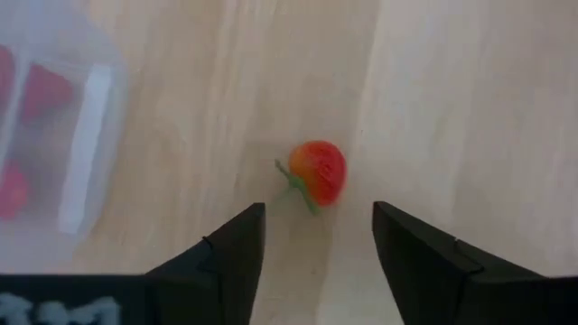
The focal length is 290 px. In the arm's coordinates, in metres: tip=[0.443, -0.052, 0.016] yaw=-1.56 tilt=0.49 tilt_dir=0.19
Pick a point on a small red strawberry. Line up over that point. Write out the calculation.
Small red strawberry: pixel (320, 171)
Going straight down, the gripper lands at: (318, 211)
Gap right in the picture ~ 0.001 m
Gap up in the picture ~ 0.017 m
Picture right, in the arm's axes = (cos(yaw), sin(yaw)) = (cos(-1.56), sin(-1.56)) = (0.011, -1.000)
Picture up, in the arm's axes = (-sin(yaw), cos(yaw)) = (1.000, 0.011)
Move = gap right * picture right + gap up * picture up = 0.001 * (0.011, -1.000) + 0.017 * (1.000, 0.011) = (0.017, -0.001) m
Target = tip + move = (0.443, -0.052) + (0.017, -0.001) = (0.460, -0.053) m
Distance to move = sqrt(0.017**2 + (-0.001)**2) = 0.017 m
Lined up already (within 0.02 m)? 0.017 < 0.02, so yes
